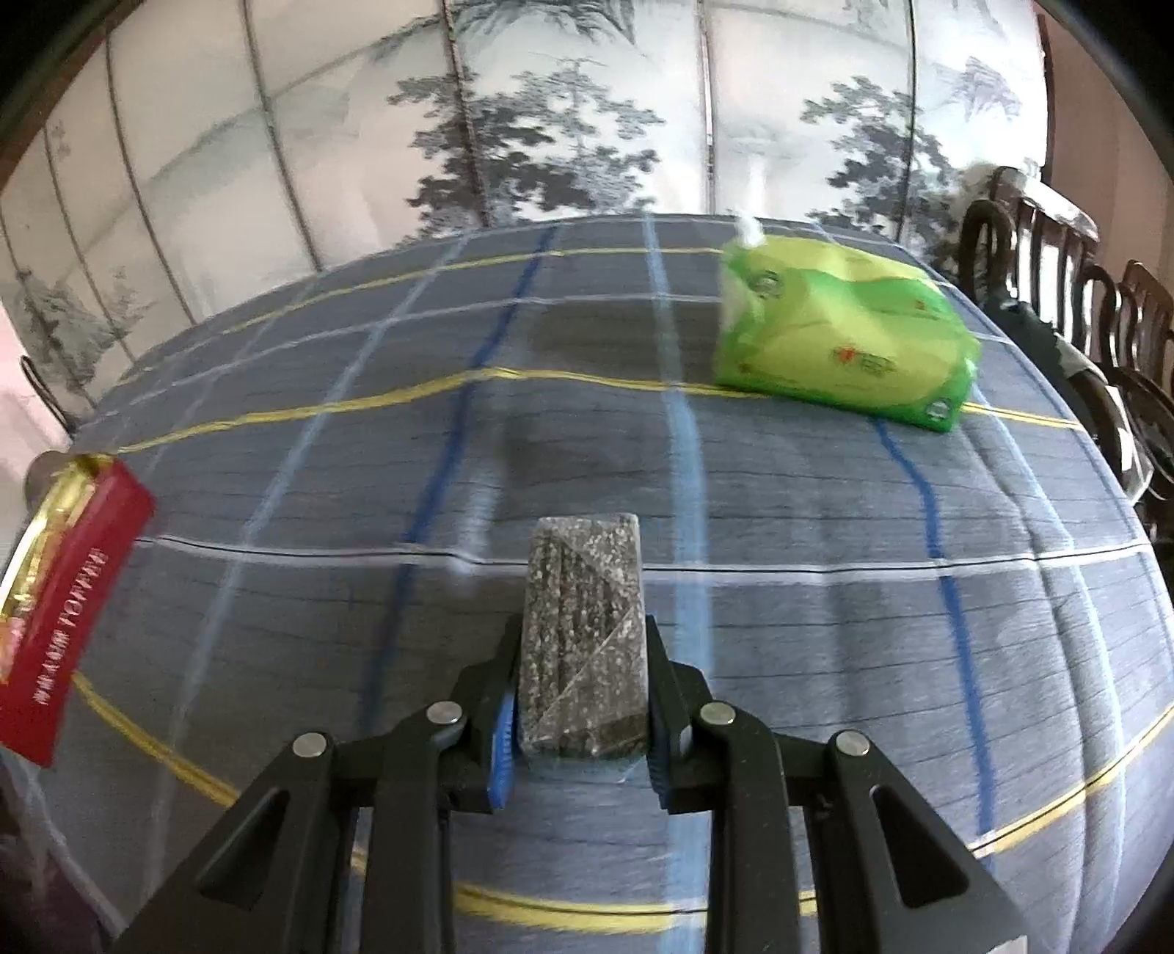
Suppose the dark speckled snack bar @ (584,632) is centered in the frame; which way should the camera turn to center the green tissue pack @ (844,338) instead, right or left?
right

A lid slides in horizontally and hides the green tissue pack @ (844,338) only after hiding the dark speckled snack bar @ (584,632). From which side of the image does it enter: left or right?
left

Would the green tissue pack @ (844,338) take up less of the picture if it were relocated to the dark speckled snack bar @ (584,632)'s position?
no

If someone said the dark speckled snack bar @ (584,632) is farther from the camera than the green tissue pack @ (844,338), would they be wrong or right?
wrong

